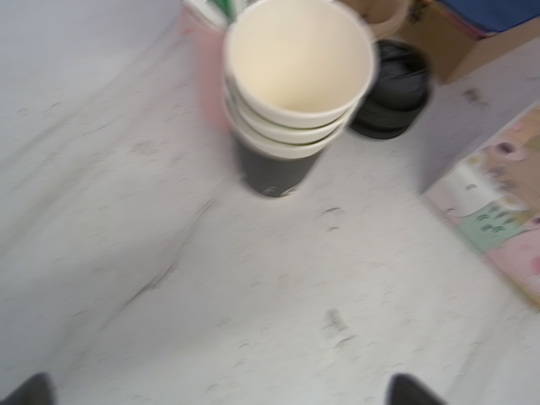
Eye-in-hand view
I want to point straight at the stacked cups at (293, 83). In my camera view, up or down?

up

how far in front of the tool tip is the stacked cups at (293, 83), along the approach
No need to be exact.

203 mm

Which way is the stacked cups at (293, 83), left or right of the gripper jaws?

right

